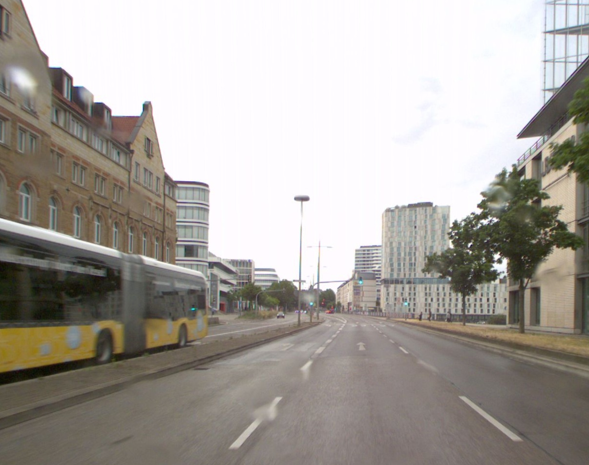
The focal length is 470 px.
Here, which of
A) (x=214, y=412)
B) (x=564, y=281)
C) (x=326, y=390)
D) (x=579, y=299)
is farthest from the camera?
(x=564, y=281)

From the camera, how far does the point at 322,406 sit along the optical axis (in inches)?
294

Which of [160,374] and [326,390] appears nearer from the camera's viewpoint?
[326,390]

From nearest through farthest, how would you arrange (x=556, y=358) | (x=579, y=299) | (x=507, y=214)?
(x=556, y=358), (x=507, y=214), (x=579, y=299)

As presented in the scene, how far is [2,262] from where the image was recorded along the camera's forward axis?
1003cm

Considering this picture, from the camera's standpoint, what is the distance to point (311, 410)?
7.04m

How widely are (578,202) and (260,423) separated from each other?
31.6 m

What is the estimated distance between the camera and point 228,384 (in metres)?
10.1

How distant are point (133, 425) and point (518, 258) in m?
24.6

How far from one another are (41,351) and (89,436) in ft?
18.8

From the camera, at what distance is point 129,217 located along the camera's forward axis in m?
45.9

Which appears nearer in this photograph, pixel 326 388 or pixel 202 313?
pixel 326 388

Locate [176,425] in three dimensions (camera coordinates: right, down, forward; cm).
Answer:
(-159, 260, 635)

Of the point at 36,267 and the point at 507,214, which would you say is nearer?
the point at 36,267

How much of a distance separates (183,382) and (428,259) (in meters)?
34.8

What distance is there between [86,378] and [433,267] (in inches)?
1453

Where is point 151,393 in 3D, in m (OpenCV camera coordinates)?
(-2.65, 3.00, 8.91)

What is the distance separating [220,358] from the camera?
15.8 meters

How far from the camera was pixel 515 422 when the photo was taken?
5.83 meters

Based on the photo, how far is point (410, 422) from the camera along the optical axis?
6.11 meters

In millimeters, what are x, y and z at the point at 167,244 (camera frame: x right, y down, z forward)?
(-13759, 1588, 55030)

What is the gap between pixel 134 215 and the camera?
4695 centimetres

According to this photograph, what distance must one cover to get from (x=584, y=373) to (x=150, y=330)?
1313 centimetres
